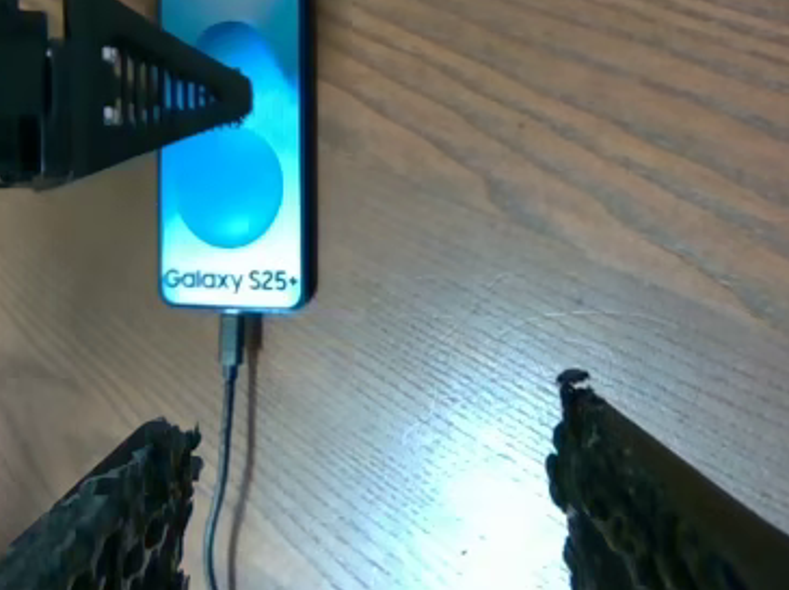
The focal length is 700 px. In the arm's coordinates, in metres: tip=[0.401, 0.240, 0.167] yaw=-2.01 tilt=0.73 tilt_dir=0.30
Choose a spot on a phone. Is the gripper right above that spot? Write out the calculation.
Phone: pixel (234, 5)
Going straight down, the gripper lands at: (606, 352)
Error right in the image: about -0.155 m
Error up in the image: about 0.148 m
Image right, in the arm's axes = (cos(yaw), sin(yaw)) = (cos(-2.01), sin(-2.01)) = (-0.425, -0.905)
Image up, in the arm's axes = (-sin(yaw), cos(yaw)) = (0.905, -0.425)
Move = error right * image right + error up * image up = -0.155 * (-0.425, -0.905) + 0.148 * (0.905, -0.425) = (0.200, 0.077) m
Target = tip + move = (0.401, 0.240) + (0.200, 0.077) = (0.601, 0.317) m
Length of the move = sqrt(0.200^2 + 0.077^2) = 0.214 m
Lined up (within 0.02 m)? 0.214 >= 0.02, so no
